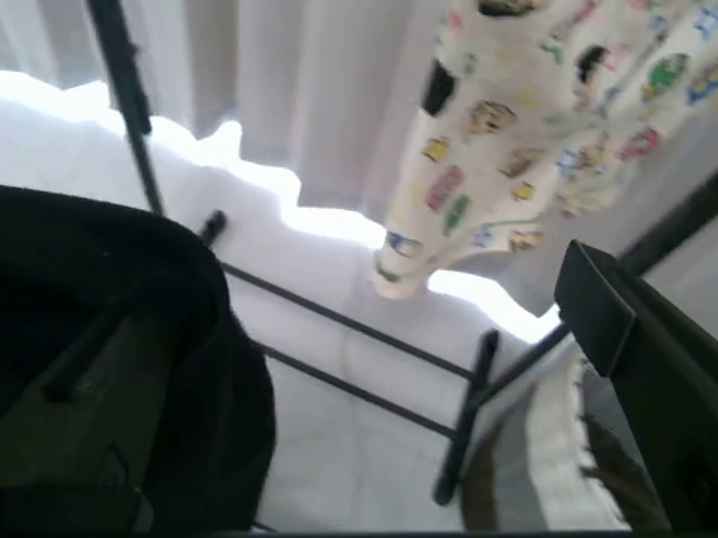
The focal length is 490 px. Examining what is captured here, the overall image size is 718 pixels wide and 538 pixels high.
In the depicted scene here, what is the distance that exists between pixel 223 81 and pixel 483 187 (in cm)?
90.5

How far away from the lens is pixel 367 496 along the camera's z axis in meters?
0.954

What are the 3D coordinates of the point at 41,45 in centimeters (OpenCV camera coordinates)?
(-83.9, -59.1, 123.1)

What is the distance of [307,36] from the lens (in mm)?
956

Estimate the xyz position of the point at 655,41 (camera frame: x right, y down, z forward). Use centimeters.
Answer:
(23.4, -18.0, 38.1)

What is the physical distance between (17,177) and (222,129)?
0.520 m

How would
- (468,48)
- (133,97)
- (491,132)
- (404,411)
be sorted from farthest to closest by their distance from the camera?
(404,411) > (133,97) > (491,132) > (468,48)

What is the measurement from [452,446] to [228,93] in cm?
98.6

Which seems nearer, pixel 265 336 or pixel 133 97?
pixel 133 97

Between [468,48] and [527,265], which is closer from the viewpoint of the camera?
[468,48]

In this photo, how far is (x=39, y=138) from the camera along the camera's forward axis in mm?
1220

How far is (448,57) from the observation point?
30.1cm

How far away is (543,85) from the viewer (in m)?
0.339

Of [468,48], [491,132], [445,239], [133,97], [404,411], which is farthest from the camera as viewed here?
[404,411]

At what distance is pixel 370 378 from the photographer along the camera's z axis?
3.550ft

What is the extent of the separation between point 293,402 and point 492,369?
1.500 ft

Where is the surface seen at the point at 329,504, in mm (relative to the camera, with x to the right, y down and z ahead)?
(-57, 463, 941)

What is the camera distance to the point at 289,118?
3.812 feet

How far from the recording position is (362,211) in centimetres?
124.2

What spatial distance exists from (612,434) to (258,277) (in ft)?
2.635

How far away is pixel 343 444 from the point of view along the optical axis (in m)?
1.003

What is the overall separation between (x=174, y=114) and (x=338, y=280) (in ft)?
2.084

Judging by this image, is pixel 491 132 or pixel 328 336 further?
pixel 328 336
